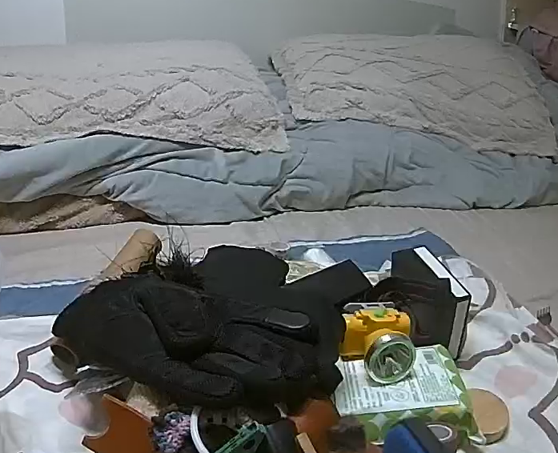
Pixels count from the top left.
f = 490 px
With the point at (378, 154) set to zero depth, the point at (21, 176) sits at -14.0 centimeters.
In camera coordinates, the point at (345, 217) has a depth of 87.8 centimeters.
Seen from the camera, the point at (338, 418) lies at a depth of 35.1 centimeters.
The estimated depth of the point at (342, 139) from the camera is 88.9 centimeters.
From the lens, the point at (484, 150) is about 95.8 centimeters away.
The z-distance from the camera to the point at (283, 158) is 86.3 centimeters.
